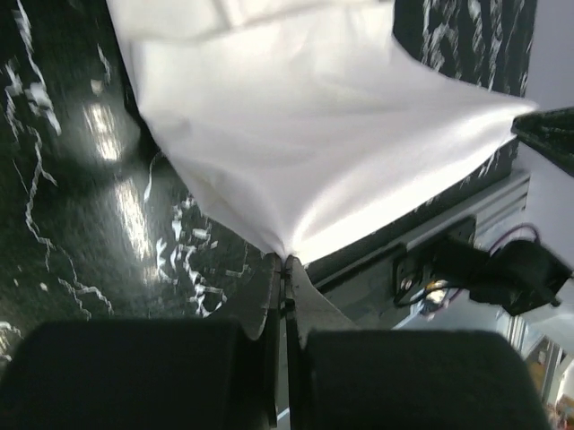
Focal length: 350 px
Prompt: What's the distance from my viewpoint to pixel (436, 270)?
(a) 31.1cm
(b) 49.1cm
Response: b

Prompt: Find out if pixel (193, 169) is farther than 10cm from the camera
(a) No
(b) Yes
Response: b

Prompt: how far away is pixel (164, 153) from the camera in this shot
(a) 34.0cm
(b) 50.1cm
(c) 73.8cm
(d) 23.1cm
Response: d

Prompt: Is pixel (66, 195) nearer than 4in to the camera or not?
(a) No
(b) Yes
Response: a

